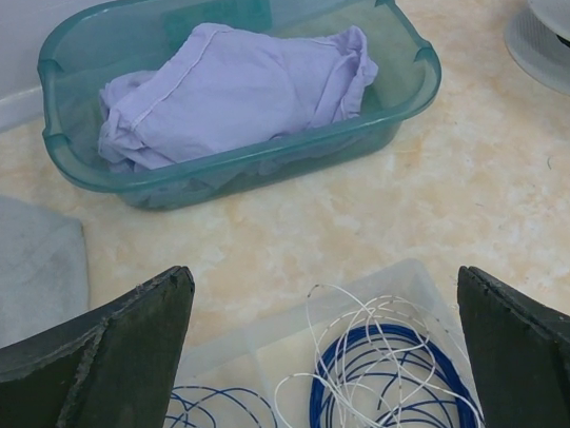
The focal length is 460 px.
Is the lilac cloth located at (249, 88) positioned on the left of my jaws? Answer yes or no.
Yes.
gripper goes 0.2 m forward, fingertips short of the lilac cloth located at (249, 88)? Answer yes or no.
Yes.
